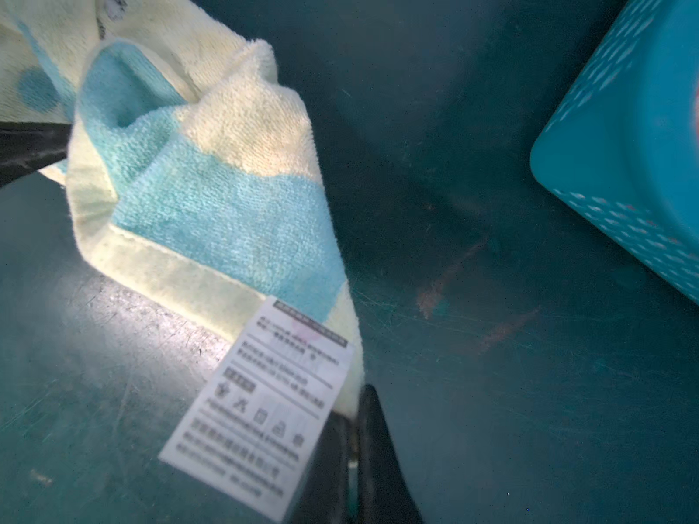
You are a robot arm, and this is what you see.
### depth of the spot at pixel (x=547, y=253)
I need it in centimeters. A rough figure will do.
Approx. 18 centimeters.

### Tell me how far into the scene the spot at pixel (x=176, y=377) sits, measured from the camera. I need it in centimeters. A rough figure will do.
Approx. 18 centimeters.

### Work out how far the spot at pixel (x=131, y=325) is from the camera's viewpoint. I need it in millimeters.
Approx. 170 millimeters.

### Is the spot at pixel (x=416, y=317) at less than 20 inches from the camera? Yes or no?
Yes.

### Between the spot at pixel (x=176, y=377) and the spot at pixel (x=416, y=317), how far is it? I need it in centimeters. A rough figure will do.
Approx. 15 centimeters.

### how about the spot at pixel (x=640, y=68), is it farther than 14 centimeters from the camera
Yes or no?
No.

